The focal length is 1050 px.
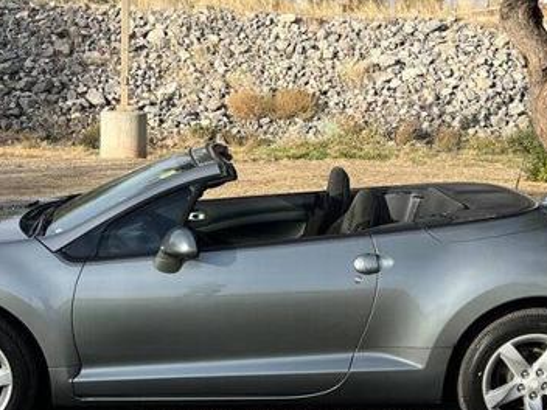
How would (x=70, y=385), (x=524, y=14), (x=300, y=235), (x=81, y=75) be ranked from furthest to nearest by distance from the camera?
(x=81, y=75)
(x=524, y=14)
(x=300, y=235)
(x=70, y=385)

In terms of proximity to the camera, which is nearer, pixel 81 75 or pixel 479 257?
pixel 479 257

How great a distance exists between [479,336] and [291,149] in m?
17.4

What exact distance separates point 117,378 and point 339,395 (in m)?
1.05

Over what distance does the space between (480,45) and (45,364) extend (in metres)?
27.0

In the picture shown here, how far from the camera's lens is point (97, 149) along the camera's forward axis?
2341 cm

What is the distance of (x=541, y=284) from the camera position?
16.2 ft

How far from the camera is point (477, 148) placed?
24.6 metres

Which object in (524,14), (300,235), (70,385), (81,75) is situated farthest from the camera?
(81,75)

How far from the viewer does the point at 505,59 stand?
30.0 metres

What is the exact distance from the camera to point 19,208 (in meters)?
6.00

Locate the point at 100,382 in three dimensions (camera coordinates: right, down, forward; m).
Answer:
(-0.81, 0.83, 4.89)

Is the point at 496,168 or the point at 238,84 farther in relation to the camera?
the point at 238,84

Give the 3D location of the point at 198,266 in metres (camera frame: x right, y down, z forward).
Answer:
(-0.35, 0.29, 4.91)

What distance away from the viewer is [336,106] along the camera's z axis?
28.4 m

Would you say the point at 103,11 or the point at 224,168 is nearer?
the point at 224,168

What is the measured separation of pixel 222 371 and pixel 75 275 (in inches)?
32.6

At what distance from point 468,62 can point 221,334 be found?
26075mm

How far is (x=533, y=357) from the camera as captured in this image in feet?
16.3

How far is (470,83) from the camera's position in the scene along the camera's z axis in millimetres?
29202

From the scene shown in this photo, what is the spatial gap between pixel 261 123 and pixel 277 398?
22497 millimetres

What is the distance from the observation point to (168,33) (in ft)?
98.6

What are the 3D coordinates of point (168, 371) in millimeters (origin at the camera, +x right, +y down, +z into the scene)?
(-494, 786, 4914)
